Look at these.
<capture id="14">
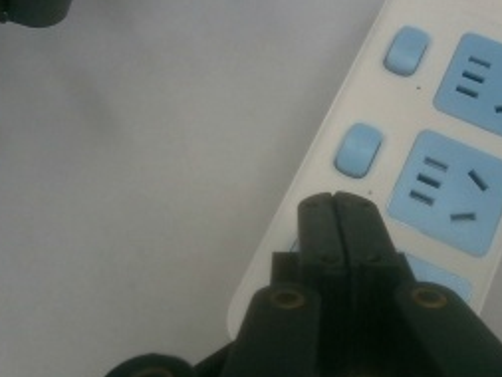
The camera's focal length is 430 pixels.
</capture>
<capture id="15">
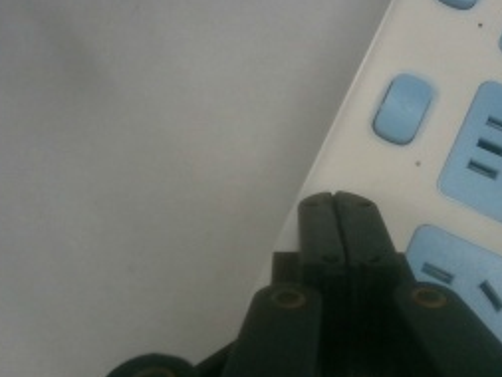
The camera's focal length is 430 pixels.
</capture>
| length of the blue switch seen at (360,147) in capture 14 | 0.7 in |
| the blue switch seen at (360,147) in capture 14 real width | 0.5 in |
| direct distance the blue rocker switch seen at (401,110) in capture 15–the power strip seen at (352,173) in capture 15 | 0.8 in |
